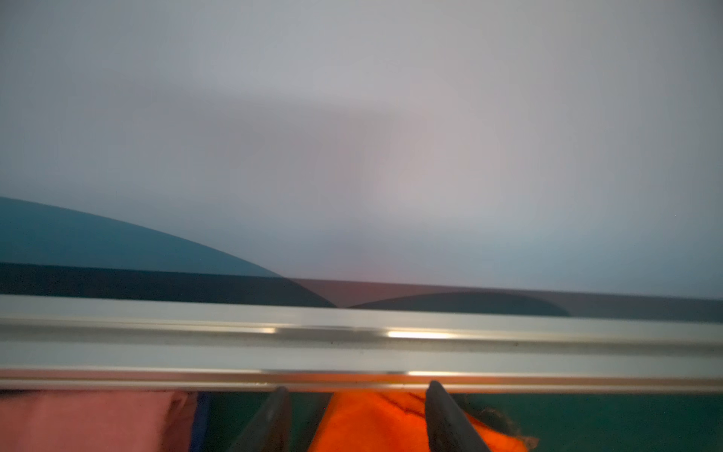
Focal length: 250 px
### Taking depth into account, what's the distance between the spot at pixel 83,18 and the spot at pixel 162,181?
~6.6 centimetres

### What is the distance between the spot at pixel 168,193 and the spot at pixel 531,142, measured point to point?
~20.0 centimetres

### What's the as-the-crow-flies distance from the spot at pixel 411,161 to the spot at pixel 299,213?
~7.1 centimetres

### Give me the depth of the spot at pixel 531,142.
~13.5 centimetres

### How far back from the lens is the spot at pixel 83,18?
~10.4 centimetres

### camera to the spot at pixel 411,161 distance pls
~13.8 centimetres

